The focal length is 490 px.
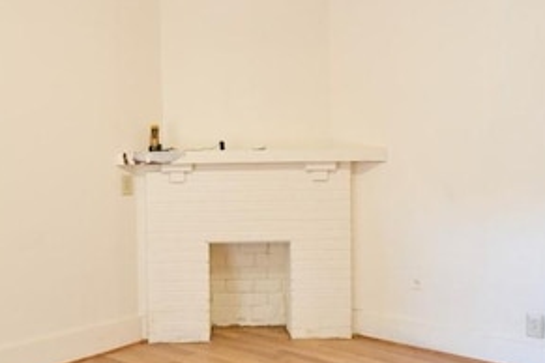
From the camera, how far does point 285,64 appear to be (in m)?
3.64

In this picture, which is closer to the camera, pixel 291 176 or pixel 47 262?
pixel 47 262

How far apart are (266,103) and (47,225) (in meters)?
1.74

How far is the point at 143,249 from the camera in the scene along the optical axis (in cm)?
341

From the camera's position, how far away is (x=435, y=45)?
10.5 feet

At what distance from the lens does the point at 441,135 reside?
10.4 ft

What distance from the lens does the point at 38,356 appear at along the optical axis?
2805 mm

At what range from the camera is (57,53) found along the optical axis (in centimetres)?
295

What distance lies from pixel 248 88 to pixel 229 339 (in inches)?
71.4

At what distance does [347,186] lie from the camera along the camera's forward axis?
3.47 meters

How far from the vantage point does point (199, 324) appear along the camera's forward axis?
3.37 meters

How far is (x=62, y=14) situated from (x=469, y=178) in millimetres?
2714

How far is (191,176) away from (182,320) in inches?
39.6

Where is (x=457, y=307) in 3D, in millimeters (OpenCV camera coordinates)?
(1141, 789, 3119)

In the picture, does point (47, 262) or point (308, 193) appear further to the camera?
point (308, 193)

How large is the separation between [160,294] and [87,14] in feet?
6.36

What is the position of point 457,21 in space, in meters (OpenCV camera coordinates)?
(1.13, -0.99, 3.09)

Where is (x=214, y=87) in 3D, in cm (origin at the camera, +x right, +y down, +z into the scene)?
(-45, -70, 360)

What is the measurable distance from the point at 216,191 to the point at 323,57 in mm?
1289

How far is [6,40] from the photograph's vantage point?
8.90ft
